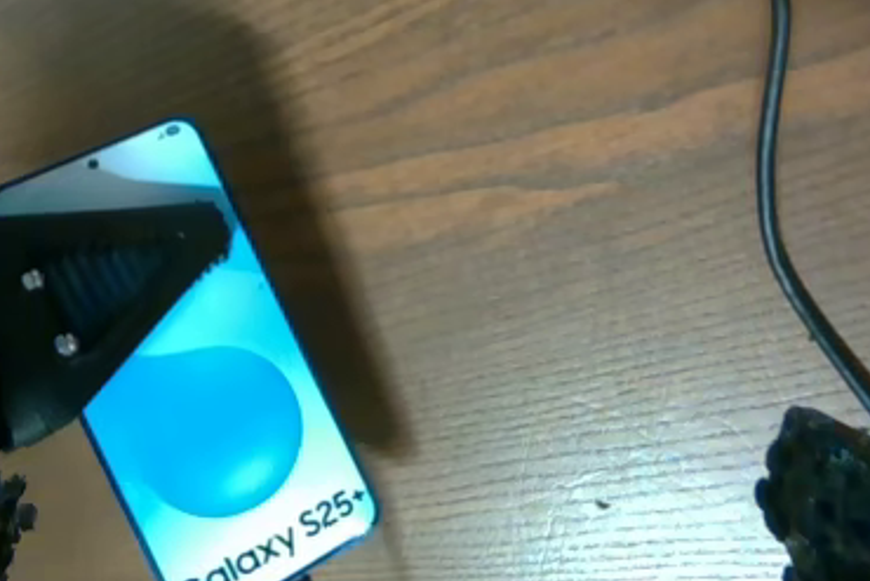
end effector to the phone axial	12.6 centimetres
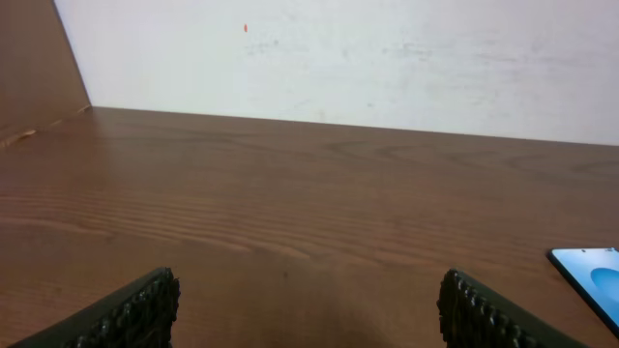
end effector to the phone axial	16.7 centimetres
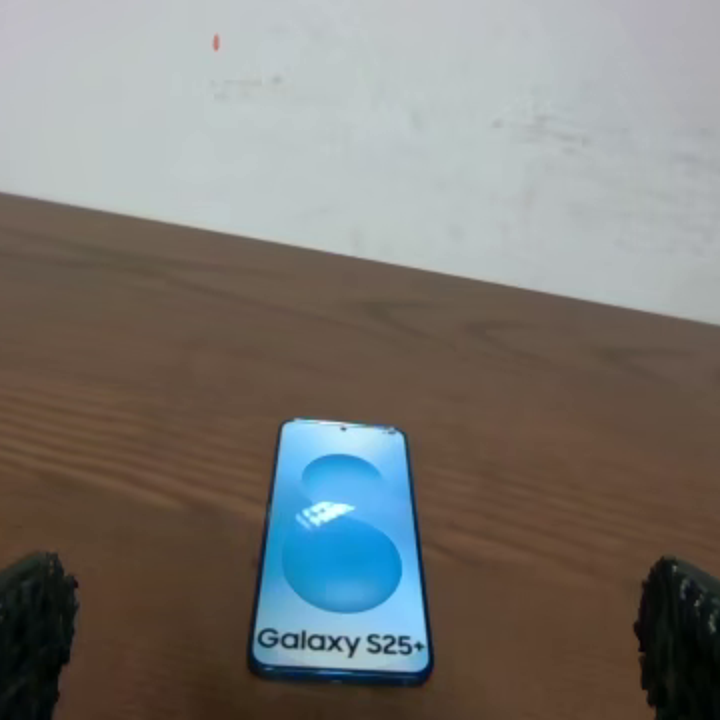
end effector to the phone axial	13.6 centimetres
